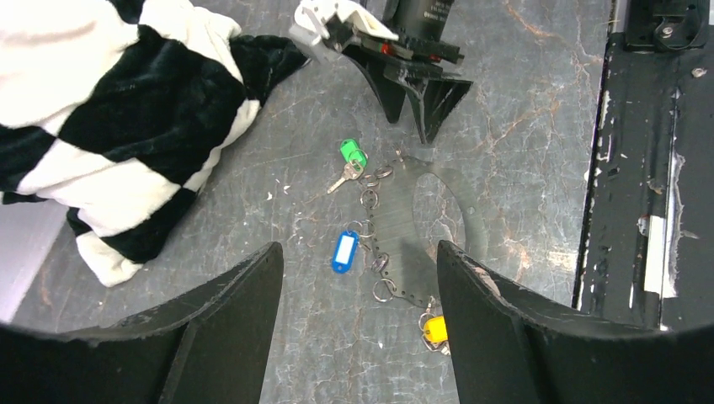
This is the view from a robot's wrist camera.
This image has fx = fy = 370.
Query: Please estimate how far the silver key seen at (x=350, y=174) lies ahead of the gripper tips along its pointing axis. A rough figure will do.
Result: 22 cm
Query: whats the distance to the yellow key seen at (x=434, y=327) from the gripper fingers
A rough figure will do.
Result: 23 cm
Query: Is the separation between the green key seen at (x=350, y=151) and the tool tip below 50 cm?
Result: yes
Query: For alignment with the silver key seen at (x=350, y=174), would you move the gripper left or right?
Result: left
